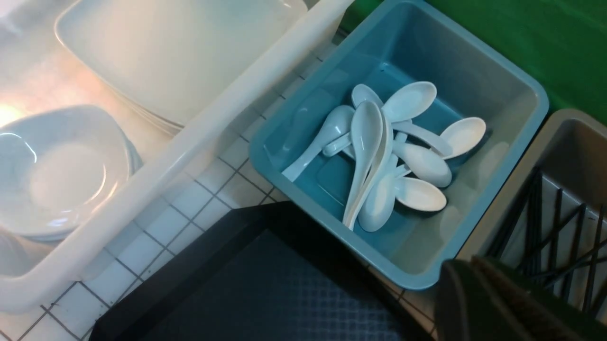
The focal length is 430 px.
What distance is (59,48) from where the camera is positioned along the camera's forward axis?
54.3cm

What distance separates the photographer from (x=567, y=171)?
547 millimetres

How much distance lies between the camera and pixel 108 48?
506mm

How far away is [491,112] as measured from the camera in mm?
552

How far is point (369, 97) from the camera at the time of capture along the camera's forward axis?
543 millimetres

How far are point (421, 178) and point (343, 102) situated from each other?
13.9cm

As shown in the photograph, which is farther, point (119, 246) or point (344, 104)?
point (344, 104)

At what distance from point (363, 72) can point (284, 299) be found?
299 millimetres

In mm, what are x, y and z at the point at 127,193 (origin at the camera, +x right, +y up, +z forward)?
(-147, -12, 345)

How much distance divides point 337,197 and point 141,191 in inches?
9.27

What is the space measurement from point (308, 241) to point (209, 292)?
4.72 inches

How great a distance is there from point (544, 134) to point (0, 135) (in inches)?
21.92

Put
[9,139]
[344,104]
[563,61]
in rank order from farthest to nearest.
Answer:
1. [344,104]
2. [563,61]
3. [9,139]

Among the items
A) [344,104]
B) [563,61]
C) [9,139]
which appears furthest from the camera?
[344,104]

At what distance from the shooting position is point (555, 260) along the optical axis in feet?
1.697

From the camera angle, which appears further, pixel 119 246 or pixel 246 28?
pixel 246 28

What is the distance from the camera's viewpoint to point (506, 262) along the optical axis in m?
0.513

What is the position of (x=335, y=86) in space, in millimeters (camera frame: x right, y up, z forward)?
(28, 108, 508)

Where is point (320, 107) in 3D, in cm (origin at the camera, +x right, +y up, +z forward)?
(1.0, 8.3, 50.5)

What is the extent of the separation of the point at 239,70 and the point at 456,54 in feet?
0.872

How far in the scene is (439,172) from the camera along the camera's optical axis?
0.519 meters

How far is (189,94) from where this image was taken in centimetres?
49.2

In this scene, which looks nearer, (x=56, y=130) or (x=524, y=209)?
(x=56, y=130)
